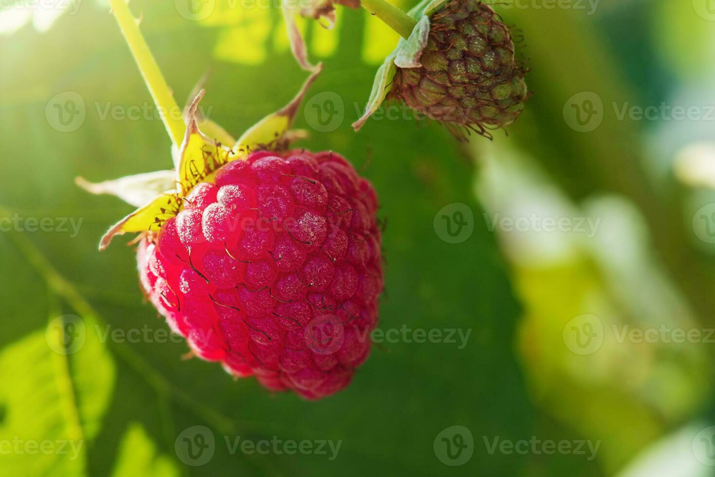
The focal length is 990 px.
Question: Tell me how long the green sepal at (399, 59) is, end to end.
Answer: 0.5 in.

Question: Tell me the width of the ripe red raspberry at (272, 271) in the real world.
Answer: 0.8 in.

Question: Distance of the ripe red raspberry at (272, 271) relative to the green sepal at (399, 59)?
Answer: 0.8 in.

